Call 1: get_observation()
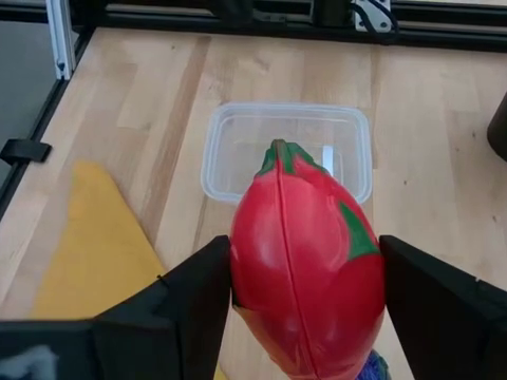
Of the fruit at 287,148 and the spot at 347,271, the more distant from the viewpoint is the fruit at 287,148.
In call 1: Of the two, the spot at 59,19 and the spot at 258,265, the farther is the spot at 59,19.
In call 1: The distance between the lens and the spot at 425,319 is 0.075 m.
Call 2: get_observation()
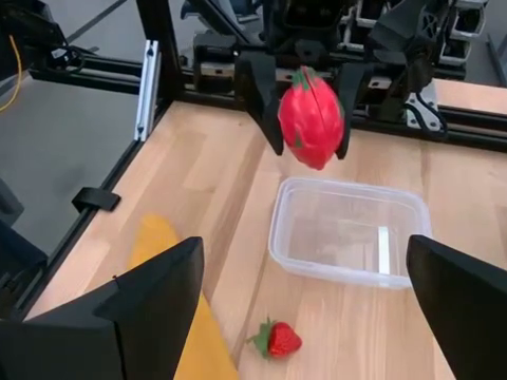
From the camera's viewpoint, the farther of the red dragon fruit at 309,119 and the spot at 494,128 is the spot at 494,128.
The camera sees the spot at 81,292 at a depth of 0.384 m.
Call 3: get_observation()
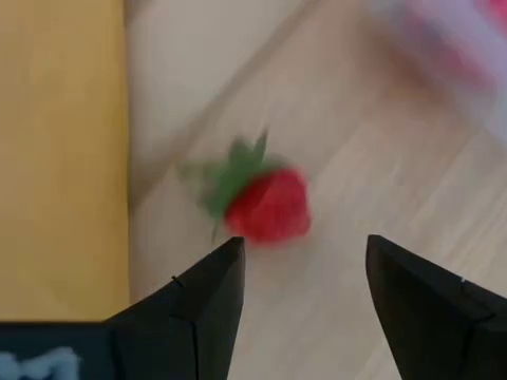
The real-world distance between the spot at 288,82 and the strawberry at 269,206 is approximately 0.058 m.
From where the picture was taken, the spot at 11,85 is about 0.119 m away.
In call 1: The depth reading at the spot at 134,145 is 0.434 m.
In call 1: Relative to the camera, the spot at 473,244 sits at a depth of 0.347 m.
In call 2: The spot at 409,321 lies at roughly 0.349 m from the camera.
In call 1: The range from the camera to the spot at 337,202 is 0.091 m.
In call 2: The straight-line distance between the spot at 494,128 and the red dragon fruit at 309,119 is 0.455 m.
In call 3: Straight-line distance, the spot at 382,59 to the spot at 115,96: 0.112 m.
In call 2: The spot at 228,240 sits 0.420 m from the camera.
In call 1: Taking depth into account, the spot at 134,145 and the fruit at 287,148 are 0.367 m apart.
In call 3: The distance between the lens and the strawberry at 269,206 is 0.115 m.
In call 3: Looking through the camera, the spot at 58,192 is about 0.120 m away.
